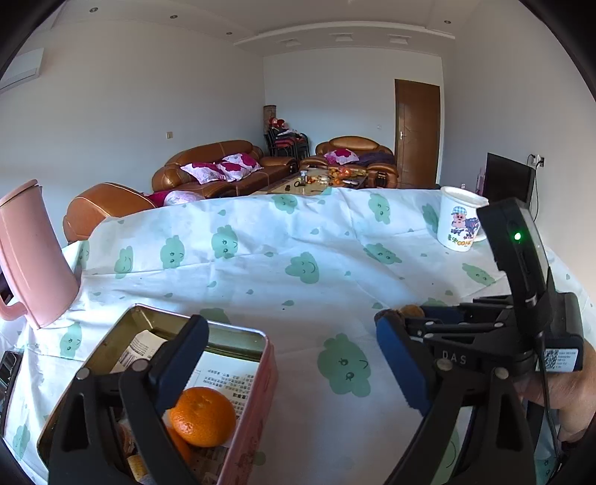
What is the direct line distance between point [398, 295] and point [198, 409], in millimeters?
Roughly 232 mm in a straight line.
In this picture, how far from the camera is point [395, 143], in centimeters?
Roughly 357.6 cm from the viewpoint.
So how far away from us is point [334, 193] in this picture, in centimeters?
Roughly 40.5 cm from the viewpoint.
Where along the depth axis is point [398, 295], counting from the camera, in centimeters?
24.2 cm.
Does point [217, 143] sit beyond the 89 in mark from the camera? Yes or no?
Yes.
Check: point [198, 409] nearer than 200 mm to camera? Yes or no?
Yes.
